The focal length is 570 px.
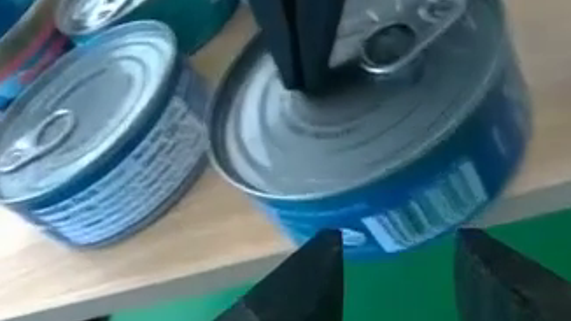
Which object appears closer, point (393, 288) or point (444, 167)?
point (444, 167)

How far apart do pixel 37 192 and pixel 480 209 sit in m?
0.139

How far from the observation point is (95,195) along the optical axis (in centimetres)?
19.4

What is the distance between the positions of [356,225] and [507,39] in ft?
0.192

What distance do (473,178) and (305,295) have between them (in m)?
0.071

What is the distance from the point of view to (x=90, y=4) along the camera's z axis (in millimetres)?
282

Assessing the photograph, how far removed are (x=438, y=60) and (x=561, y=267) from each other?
0.584ft

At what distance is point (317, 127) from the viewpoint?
0.146 metres

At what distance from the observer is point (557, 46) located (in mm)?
162

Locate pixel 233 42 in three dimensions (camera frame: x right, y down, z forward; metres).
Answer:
(-0.022, -0.052, 0.255)

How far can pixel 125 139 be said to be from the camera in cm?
19.1

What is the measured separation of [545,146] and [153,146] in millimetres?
125

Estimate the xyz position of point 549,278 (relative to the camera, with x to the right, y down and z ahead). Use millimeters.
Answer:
(38, 17, 78)

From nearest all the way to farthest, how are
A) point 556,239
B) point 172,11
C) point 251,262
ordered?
point 251,262
point 172,11
point 556,239

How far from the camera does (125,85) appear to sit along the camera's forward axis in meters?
0.213

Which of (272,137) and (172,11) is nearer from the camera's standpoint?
(272,137)

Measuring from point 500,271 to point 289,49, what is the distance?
0.287ft

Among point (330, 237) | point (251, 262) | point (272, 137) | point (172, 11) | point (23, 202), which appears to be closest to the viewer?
point (330, 237)

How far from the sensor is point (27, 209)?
7.71 inches

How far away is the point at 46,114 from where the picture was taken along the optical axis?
23.0 cm

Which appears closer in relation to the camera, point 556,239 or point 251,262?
point 251,262

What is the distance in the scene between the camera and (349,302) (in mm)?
316

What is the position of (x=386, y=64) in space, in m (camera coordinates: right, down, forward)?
(0.027, -0.025, 0.147)
